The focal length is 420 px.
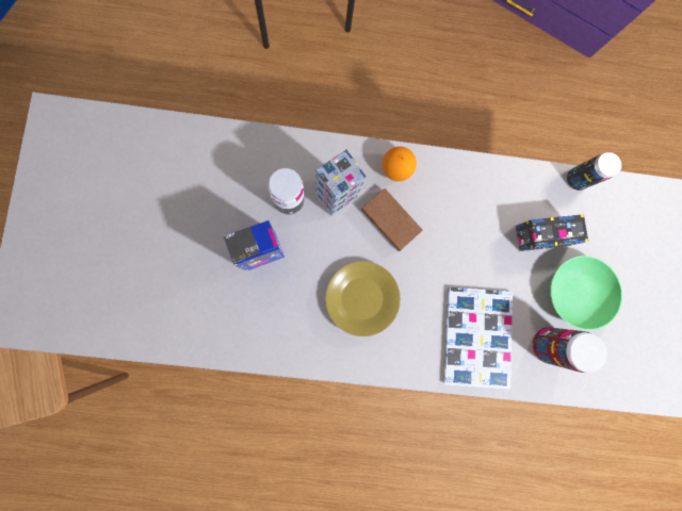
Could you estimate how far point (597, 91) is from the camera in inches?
78.24

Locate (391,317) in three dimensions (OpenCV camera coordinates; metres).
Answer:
(0.120, 0.148, 1.003)

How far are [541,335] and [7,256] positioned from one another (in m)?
1.266

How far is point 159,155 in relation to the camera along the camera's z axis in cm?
102.8

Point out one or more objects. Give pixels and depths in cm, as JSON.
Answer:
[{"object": "jar", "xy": [287, 191], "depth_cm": 89.3}, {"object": "plate", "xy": [362, 298], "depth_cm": 102.0}, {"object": "book", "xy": [478, 338], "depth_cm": 101.8}, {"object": "box", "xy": [339, 182], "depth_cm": 84.8}]

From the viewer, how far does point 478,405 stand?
5.893ft

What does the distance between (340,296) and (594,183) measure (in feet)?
2.201

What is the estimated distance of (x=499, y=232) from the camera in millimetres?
1065

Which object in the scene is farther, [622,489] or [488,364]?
[622,489]

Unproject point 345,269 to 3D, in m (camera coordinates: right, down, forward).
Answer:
(0.011, 0.034, 1.009)

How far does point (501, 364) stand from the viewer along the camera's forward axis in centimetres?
101.5

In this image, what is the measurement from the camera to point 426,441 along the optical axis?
1.766 meters

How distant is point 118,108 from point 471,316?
1000 millimetres

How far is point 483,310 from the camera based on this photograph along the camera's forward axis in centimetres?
102.6

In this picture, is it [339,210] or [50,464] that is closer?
[339,210]

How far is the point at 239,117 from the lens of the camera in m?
1.859

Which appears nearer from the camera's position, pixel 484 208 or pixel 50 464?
pixel 484 208

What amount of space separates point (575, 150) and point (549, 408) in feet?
3.820
